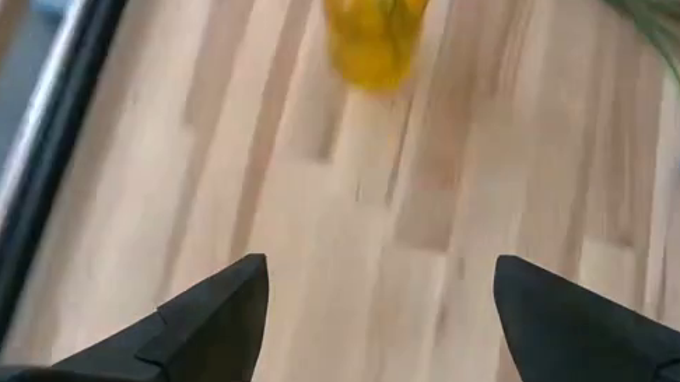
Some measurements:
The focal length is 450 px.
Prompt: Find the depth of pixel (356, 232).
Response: 30.9 centimetres

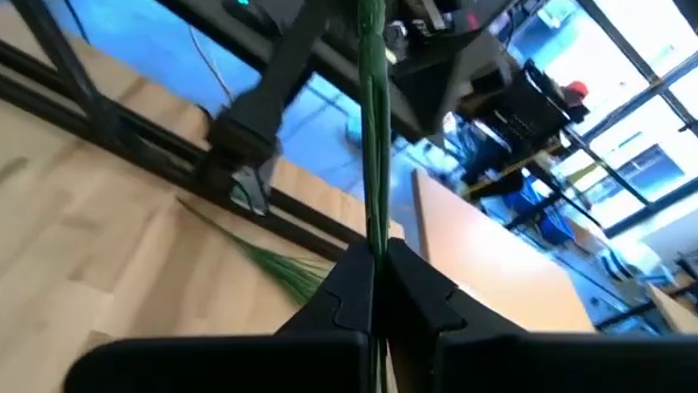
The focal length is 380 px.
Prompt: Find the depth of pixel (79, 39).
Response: 59.7 centimetres

